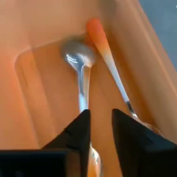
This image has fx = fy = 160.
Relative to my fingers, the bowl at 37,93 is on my left.
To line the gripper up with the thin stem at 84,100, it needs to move 0.5 inches left.
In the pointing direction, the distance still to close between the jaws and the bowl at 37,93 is 2.3 inches.
